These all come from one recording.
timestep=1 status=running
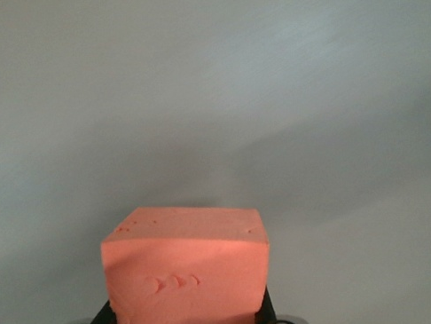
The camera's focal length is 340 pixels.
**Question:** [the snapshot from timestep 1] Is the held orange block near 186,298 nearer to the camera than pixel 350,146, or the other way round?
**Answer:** held orange block near 186,298

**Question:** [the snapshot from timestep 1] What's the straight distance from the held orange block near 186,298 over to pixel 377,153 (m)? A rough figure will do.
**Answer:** 0.20

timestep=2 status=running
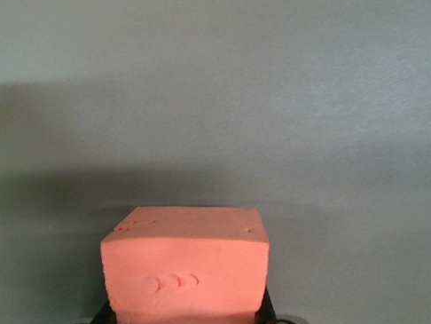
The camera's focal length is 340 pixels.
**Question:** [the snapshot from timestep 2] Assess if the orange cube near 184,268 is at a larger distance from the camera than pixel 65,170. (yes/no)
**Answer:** no

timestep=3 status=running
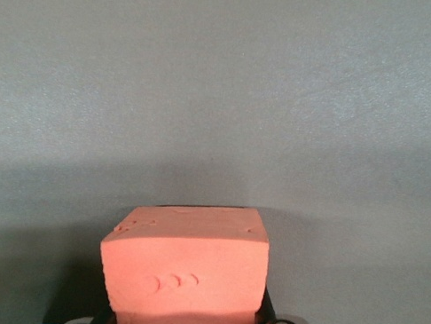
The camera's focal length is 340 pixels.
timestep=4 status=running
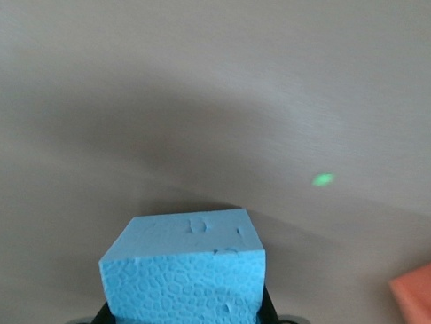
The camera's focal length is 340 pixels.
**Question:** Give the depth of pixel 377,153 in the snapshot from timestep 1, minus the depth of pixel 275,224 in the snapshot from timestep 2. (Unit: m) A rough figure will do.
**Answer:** 0.04

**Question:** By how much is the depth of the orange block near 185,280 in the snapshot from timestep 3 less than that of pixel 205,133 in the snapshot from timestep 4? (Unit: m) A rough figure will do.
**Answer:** 0.06

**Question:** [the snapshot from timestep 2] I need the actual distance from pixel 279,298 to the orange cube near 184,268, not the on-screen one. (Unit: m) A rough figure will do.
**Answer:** 0.12

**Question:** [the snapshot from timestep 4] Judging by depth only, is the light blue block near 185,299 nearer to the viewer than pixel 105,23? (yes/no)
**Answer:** yes

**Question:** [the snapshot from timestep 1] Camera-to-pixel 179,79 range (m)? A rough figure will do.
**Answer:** 0.25

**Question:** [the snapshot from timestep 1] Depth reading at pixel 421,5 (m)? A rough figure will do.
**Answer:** 0.25

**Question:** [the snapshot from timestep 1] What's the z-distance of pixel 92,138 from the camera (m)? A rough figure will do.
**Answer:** 0.25

